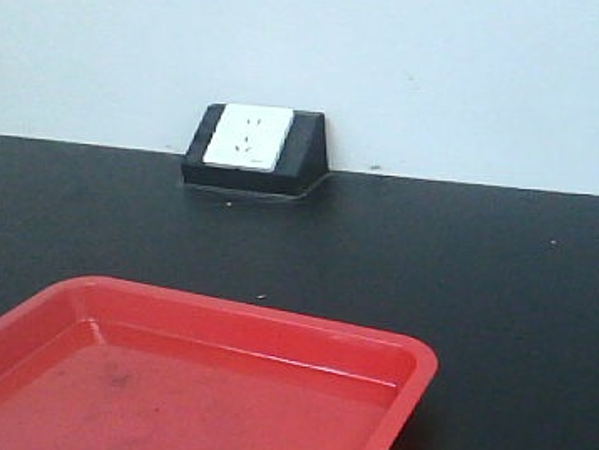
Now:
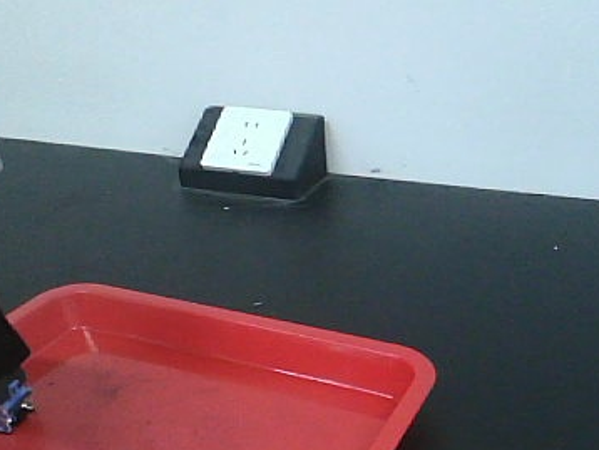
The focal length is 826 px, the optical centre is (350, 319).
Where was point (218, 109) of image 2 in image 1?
[220, 107]
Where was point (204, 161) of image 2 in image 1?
[207, 158]
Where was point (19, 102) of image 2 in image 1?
[23, 100]
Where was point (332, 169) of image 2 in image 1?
[333, 166]
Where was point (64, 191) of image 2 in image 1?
[69, 187]
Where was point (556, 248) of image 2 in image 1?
[554, 242]
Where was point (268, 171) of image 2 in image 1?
[270, 168]
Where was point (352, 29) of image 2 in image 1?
[353, 27]
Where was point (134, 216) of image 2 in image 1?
[139, 212]
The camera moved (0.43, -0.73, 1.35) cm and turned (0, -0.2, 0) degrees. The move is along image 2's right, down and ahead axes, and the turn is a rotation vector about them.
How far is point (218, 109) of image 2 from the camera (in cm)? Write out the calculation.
In image 1: (220, 107)
Lens distortion: small
Without the rotation = (220, 107) rotated by (0, 0.2, 0) degrees = (223, 107)
Parallax in x = 223 - 218 = 5 px, too small to triangulate
Estimated depth ≈ 96.7 cm
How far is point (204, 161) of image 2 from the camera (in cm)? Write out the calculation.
In image 1: (207, 158)
Lens distortion: small
Without the rotation = (207, 158) rotated by (0, 0.2, 0) degrees = (210, 158)
Parallax in x = 210 - 204 = 6 px, too small to triangulate
Estimated depth ≈ 92.7 cm
